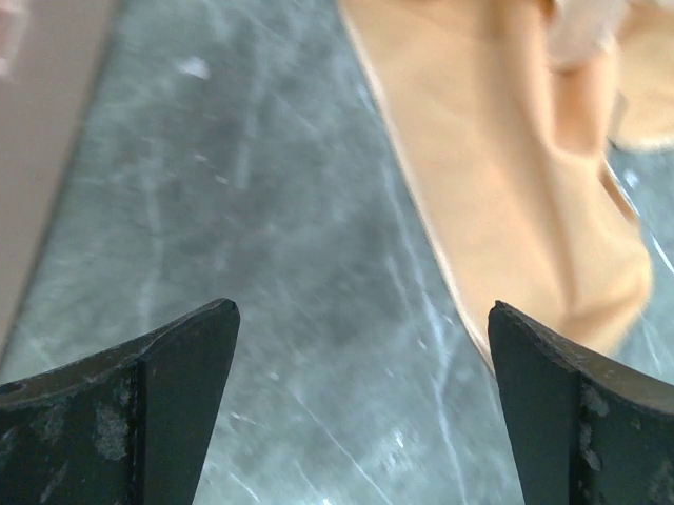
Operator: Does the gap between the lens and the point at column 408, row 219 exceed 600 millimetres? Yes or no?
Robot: no
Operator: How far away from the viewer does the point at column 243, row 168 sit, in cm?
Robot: roughly 24.4 centimetres
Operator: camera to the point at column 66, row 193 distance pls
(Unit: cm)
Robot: roughly 23.6 centimetres
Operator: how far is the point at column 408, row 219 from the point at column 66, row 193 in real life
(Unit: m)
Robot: roughly 0.173 metres
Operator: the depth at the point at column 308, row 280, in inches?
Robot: roughly 9.5 inches
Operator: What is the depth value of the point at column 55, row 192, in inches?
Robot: roughly 9.2 inches
